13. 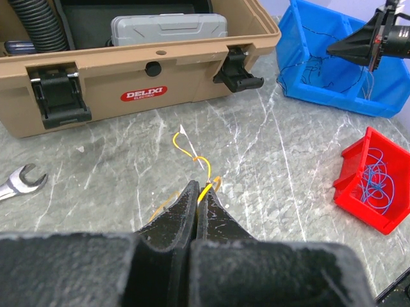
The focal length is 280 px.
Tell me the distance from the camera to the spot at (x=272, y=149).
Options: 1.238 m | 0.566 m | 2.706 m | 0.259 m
0.566 m
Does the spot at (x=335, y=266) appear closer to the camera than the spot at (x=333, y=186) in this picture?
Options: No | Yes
Yes
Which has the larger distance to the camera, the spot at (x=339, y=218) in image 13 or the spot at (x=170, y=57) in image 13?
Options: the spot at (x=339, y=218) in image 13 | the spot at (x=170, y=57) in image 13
the spot at (x=339, y=218) in image 13
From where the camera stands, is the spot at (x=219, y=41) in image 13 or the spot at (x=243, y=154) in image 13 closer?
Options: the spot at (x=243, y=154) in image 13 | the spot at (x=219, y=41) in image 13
the spot at (x=219, y=41) in image 13
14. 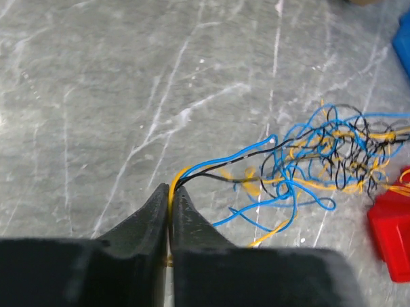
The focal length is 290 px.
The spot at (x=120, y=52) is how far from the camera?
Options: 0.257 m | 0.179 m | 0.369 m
0.257 m
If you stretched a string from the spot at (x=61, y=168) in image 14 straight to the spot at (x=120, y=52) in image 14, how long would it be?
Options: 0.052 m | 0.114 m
0.114 m
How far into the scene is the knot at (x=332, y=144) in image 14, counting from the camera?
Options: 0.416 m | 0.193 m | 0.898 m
0.416 m
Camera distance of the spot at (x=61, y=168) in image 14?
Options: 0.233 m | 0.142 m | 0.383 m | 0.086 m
0.233 m
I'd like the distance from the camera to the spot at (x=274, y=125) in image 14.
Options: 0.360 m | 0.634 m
0.360 m
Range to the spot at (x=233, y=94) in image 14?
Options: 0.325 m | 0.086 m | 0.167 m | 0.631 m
0.325 m
